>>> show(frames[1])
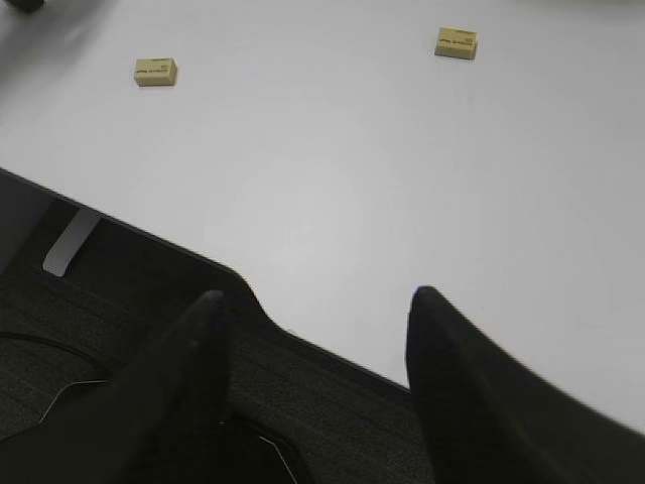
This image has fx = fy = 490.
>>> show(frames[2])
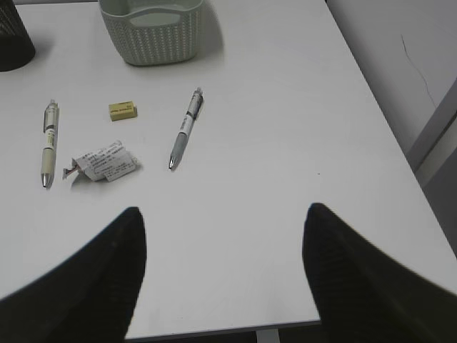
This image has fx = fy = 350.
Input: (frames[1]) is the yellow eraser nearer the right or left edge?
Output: right
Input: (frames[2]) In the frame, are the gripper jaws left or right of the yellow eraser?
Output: right
